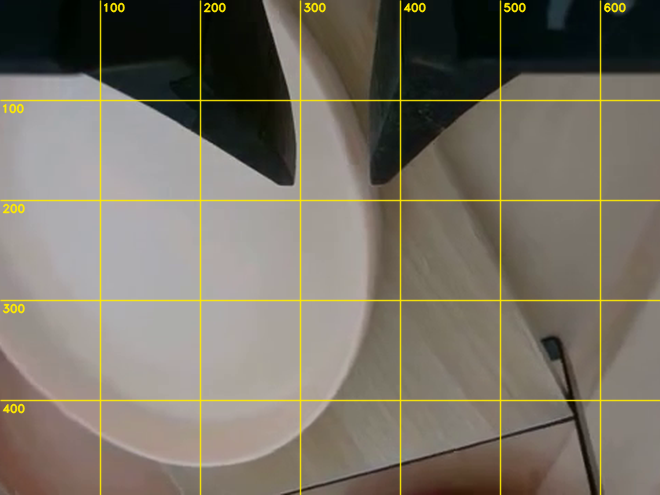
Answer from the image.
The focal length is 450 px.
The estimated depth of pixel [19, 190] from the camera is 19.0 cm.
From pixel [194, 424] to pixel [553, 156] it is 17.5 cm.
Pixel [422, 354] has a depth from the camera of 15.7 cm.
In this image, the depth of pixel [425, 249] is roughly 14.5 cm.
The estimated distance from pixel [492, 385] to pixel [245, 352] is 9.0 cm.
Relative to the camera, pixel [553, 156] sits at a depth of 16.6 cm.
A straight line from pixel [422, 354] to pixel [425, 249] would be 3.9 cm long.
